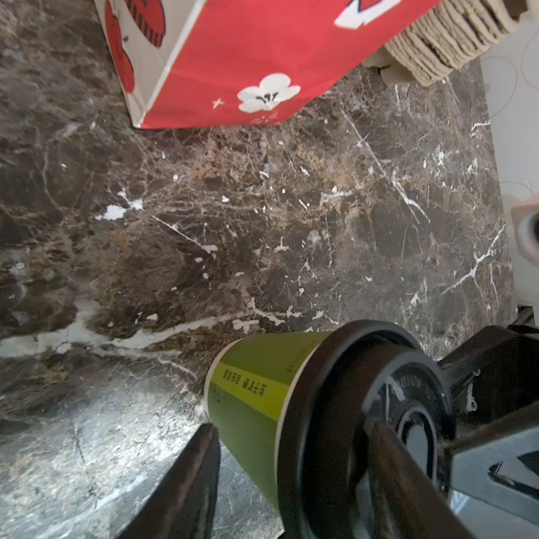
sideways move needed to align with the green-sided paper cup at [254, 373]? (Unit: millimetres) Format: JSON Use signs: + is right.
Answer: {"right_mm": -17}
Going 20 mm along the direction the fingers point: short of the green-sided paper cup at [254, 373] still? Format: JSON
Answer: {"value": true}
